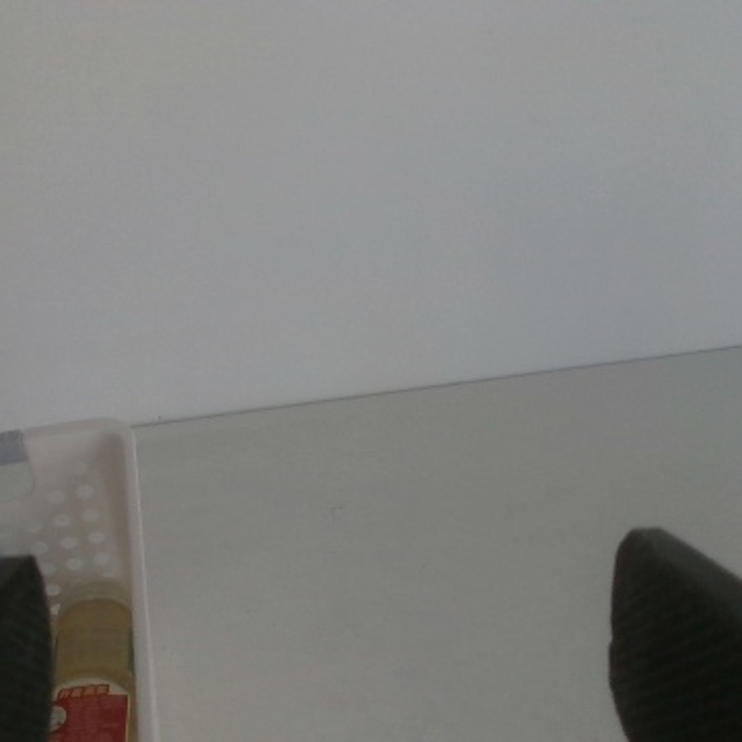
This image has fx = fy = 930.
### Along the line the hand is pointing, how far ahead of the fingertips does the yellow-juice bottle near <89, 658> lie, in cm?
28.9 centimeters

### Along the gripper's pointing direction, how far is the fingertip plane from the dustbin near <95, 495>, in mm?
333 millimeters

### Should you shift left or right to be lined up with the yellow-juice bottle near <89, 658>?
left

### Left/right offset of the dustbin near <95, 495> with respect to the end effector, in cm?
11.5 centimeters left

